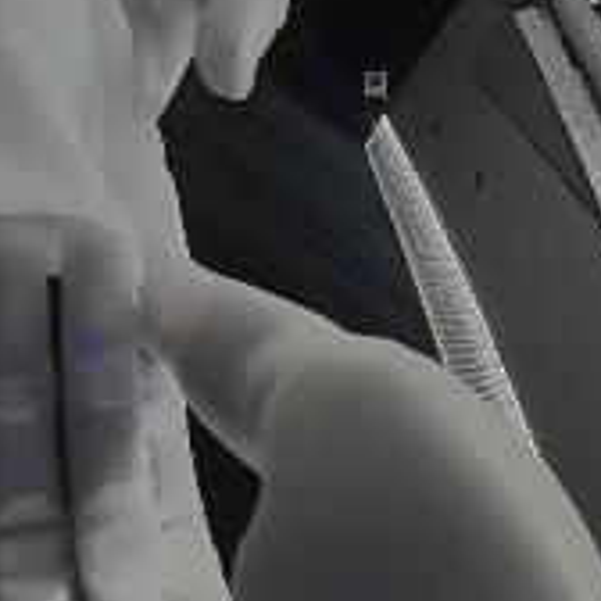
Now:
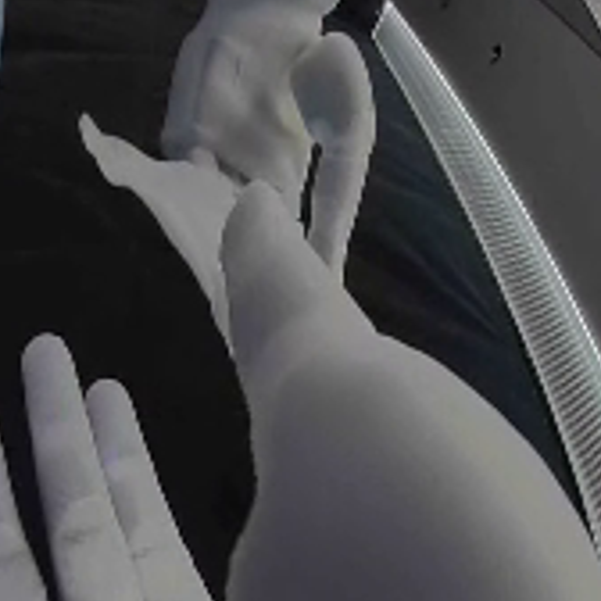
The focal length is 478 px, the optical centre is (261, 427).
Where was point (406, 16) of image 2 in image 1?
[398, 133]
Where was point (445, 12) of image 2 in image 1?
[436, 136]
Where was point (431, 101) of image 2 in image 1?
[413, 224]
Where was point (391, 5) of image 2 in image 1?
[386, 121]
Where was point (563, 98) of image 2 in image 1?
[539, 235]
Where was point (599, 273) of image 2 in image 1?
[557, 411]
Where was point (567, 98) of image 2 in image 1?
[543, 235]
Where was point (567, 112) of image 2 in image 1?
[541, 249]
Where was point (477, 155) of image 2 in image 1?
[449, 280]
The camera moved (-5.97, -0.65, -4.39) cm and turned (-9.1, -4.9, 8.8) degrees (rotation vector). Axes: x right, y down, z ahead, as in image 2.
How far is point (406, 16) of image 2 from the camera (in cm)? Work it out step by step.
In image 1: (398, 133)
Lens distortion: too large to triangulate
Depth: about 217.3 cm
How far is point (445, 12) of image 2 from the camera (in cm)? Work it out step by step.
In image 1: (436, 136)
Lens distortion: too large to triangulate
Depth: about 191.5 cm
